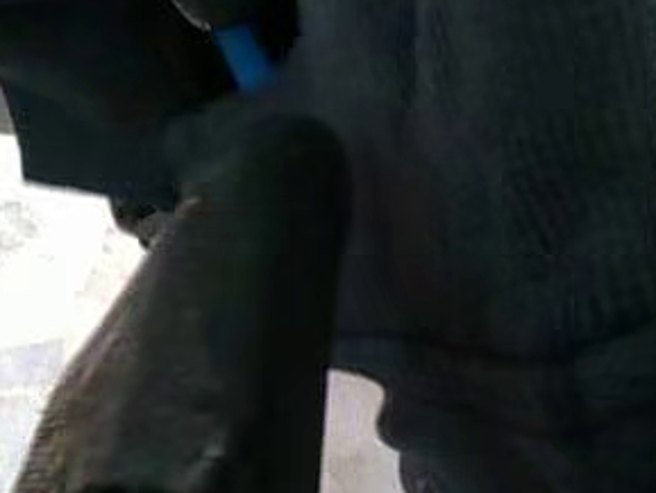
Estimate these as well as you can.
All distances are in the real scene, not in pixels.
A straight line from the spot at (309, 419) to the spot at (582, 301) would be 25 millimetres long.
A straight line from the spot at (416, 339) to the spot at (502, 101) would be 37 millimetres long.
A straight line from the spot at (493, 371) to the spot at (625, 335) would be 15 millimetres long.
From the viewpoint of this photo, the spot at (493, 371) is 87 millimetres away.
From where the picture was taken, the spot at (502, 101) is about 72 millimetres away.
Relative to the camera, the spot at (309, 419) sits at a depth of 72 millimetres.
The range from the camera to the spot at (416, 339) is 102 millimetres.
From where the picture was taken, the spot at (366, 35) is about 91 millimetres away.
